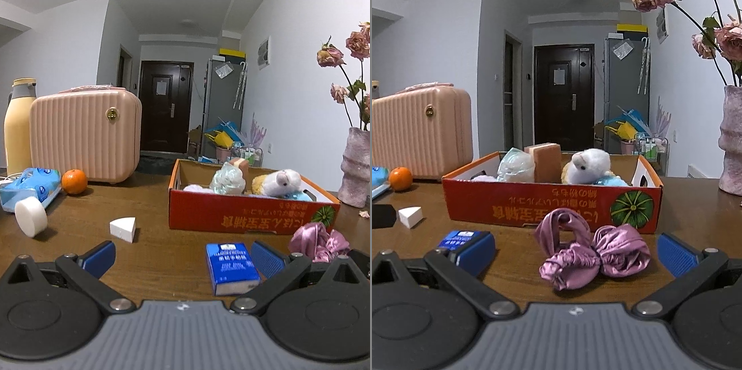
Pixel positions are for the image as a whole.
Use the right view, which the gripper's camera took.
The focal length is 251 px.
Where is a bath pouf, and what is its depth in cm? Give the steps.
Location: (516, 166)
Edges: (499, 164), (535, 166)
Apparent size = √((535 − 499)² + (166 − 164)²) = 36 px
True size ≈ 5.9 cm
Distance from the camera = focal length × true size ÷ apparent size = 251 × 5.9 ÷ 36 = 41.1 cm
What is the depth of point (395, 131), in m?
0.535
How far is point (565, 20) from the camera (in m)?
4.136
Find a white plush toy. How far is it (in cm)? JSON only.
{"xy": [588, 165], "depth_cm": 38.7}
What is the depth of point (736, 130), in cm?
45.5
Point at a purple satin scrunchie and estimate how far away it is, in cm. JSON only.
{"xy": [593, 256], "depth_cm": 24.9}
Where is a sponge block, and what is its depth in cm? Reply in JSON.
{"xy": [548, 161], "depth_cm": 46.3}
